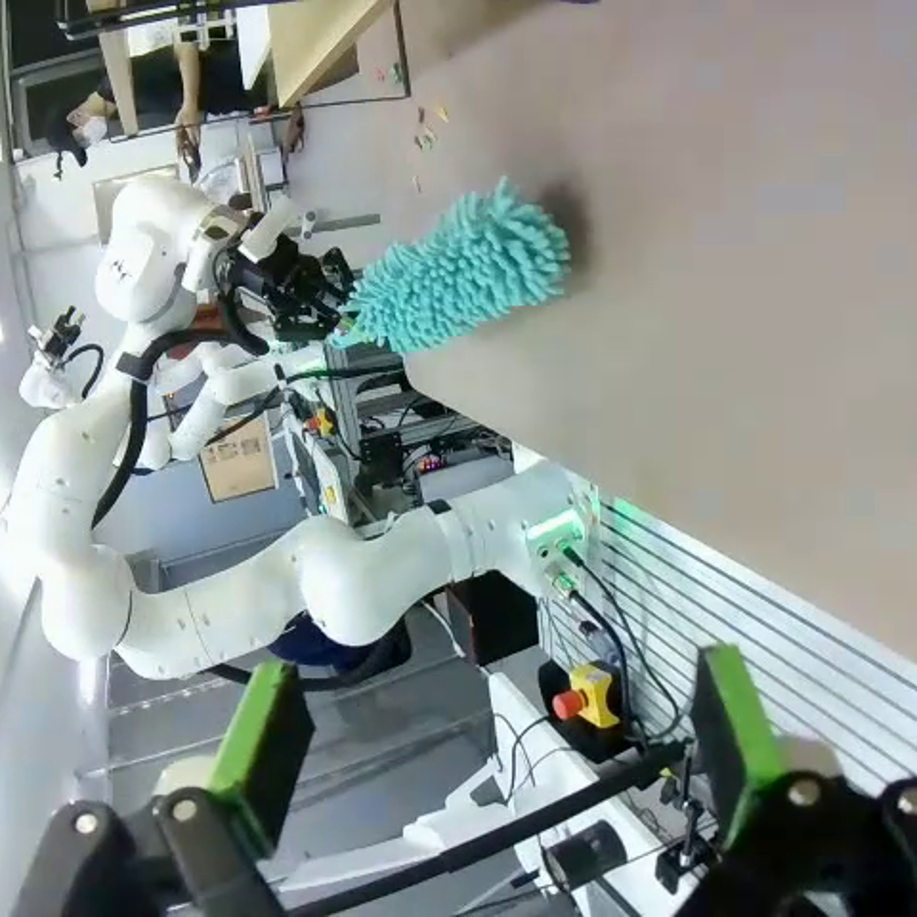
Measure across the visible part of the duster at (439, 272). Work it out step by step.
True size ≈ 10.0 cm
Endpoints: (423, 237), (468, 333)
Size in the image = √((468 - 423)² + (333 - 237)²) = 106 px
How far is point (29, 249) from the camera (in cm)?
401.6
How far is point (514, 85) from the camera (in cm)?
55.2
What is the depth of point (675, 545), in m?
0.782
